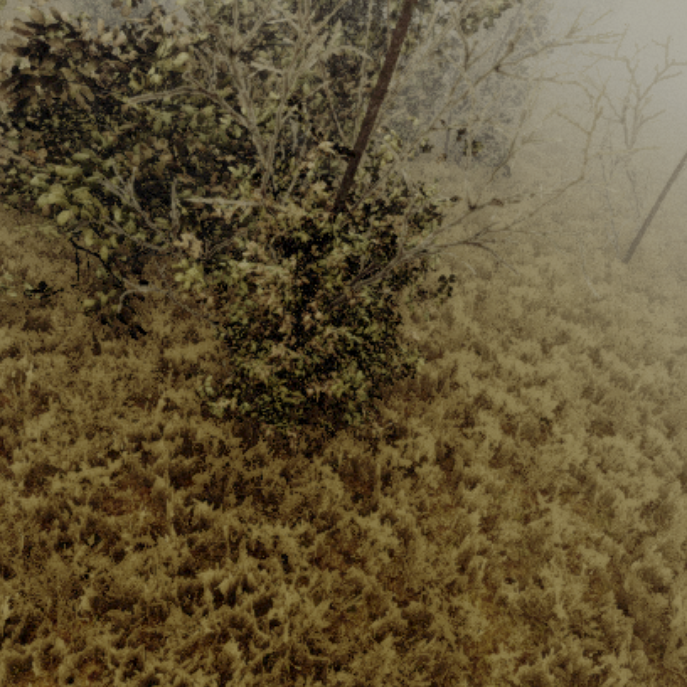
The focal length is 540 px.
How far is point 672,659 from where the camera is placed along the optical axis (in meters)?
5.37

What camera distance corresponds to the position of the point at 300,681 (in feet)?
15.5

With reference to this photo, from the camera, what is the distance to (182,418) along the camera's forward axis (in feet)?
21.0

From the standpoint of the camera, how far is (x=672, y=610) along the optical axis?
5.36 m

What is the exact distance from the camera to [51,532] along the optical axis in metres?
5.21

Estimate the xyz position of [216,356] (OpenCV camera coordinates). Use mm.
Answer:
(-1528, 111, 6965)

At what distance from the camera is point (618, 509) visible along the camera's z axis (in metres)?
6.36

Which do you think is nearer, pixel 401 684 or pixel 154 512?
pixel 401 684

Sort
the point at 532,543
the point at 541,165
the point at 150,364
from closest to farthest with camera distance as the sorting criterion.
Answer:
the point at 532,543, the point at 150,364, the point at 541,165

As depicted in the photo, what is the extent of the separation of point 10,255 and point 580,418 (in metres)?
8.03

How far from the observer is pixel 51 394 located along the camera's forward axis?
6413 mm

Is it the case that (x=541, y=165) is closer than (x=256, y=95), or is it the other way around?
(x=256, y=95)

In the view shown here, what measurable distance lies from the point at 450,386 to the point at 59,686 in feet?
17.0

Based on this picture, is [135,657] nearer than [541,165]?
Yes

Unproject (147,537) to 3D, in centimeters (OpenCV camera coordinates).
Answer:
(-159, 158, 494)

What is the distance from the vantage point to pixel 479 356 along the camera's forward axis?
8.70m

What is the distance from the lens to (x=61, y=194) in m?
5.36

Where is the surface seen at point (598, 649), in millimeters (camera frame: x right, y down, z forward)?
(2440, 2861, 5196)

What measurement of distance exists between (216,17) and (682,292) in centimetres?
1106

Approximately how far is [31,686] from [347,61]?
7129 mm

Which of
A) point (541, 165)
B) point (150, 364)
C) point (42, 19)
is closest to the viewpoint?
point (42, 19)

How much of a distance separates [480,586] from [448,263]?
615cm

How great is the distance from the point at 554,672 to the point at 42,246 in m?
8.03
